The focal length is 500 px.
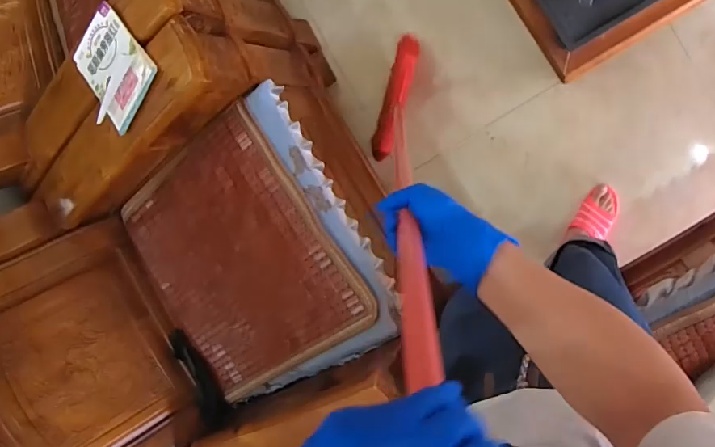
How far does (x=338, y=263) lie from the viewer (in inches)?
36.69

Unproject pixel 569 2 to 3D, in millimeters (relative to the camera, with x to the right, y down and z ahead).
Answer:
(278, -295, 576)

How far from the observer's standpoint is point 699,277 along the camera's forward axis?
0.728 m

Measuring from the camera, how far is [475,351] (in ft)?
2.351

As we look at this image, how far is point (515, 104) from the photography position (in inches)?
45.14

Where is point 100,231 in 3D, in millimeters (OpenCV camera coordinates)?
(-635, 37, 1110)

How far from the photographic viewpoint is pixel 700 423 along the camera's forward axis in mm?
237

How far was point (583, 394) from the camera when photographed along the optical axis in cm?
34.5

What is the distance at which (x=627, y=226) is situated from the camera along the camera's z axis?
1.090m

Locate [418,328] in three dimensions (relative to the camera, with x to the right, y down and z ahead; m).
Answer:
(0.039, 0.070, 0.325)

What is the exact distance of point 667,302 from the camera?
738mm

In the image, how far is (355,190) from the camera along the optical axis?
1.160 meters

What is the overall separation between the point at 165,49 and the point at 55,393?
29.30 inches
